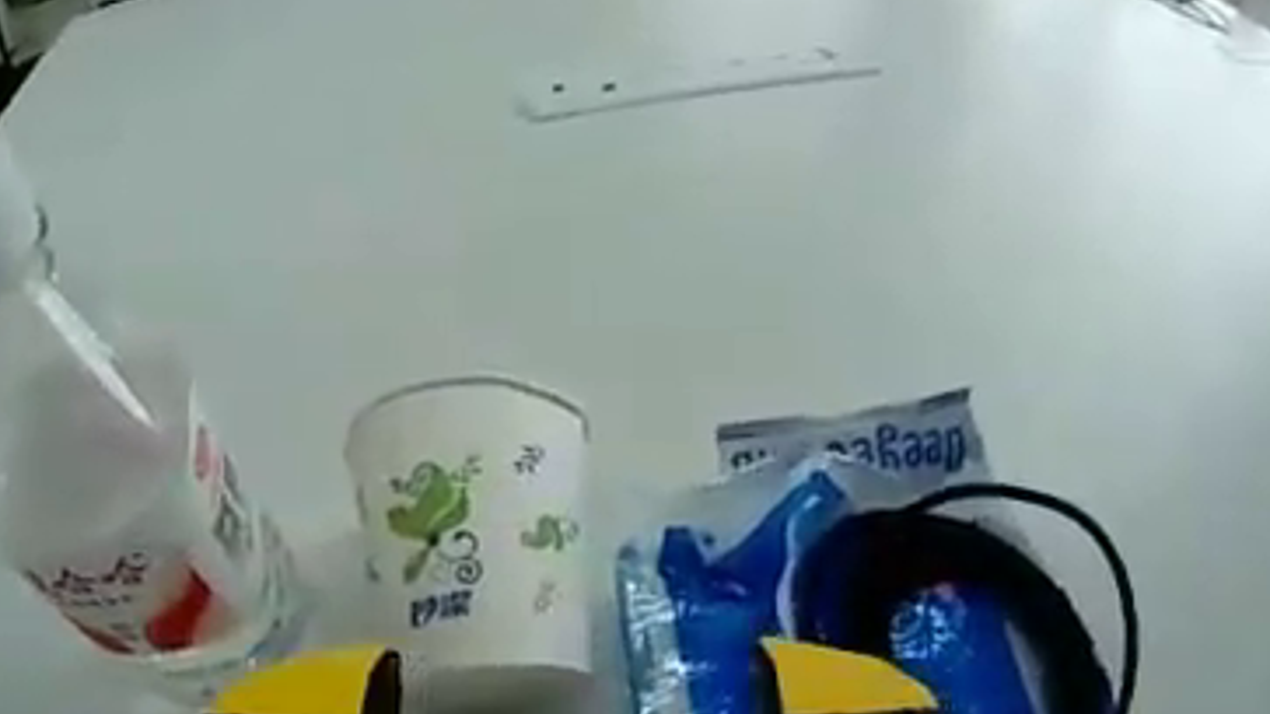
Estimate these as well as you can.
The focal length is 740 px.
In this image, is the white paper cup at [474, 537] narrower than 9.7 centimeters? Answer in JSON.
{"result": true}
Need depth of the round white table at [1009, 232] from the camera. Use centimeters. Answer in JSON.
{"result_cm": 36.7}
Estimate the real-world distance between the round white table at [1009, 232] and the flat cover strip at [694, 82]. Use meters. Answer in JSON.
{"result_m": 0.236}
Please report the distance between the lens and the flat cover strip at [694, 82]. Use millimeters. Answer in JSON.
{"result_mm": 489}
